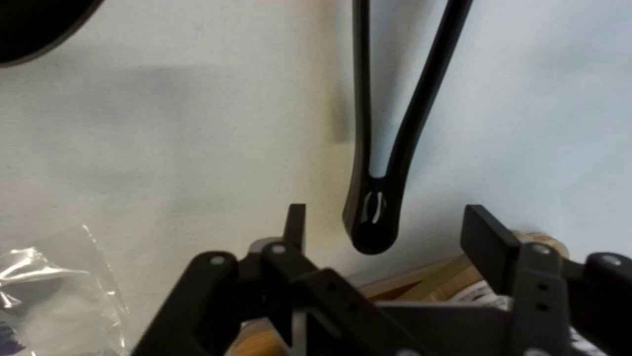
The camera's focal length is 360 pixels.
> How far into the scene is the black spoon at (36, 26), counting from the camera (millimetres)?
115 mm.
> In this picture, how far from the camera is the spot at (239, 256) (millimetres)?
192 mm.
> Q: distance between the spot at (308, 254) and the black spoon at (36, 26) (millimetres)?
150 mm.
